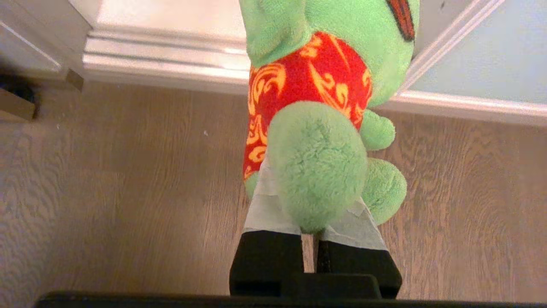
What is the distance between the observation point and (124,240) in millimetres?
616

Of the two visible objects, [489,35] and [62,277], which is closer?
[489,35]

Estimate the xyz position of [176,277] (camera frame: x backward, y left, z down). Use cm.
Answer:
(-60.5, 21.8, 27.0)

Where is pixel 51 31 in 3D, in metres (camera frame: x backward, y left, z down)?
(-0.540, 0.443, -0.243)

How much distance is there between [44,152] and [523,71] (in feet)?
3.371

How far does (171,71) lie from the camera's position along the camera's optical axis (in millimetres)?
632

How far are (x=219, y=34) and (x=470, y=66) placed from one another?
526mm

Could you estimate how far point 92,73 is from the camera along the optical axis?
2.162ft

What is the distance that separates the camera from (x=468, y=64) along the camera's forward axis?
1.640ft

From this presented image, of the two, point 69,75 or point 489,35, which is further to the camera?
point 69,75

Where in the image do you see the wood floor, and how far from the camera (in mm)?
(107,192), 636 mm

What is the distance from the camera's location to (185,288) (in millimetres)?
597

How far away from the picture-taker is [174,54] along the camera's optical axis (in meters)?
0.636

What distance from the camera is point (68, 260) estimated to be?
1.975ft

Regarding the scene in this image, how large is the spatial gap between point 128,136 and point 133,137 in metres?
0.013

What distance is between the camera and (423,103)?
0.660m

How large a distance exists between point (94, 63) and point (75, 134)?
176 millimetres
